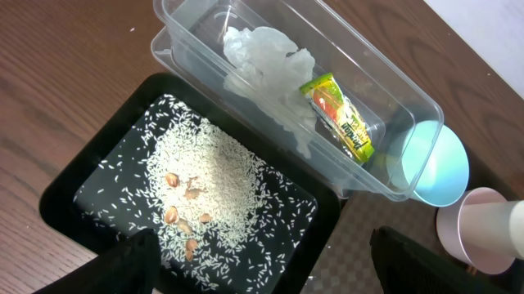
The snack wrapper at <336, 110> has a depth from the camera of 36 centimeters.
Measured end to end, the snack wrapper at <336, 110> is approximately 13 centimeters.
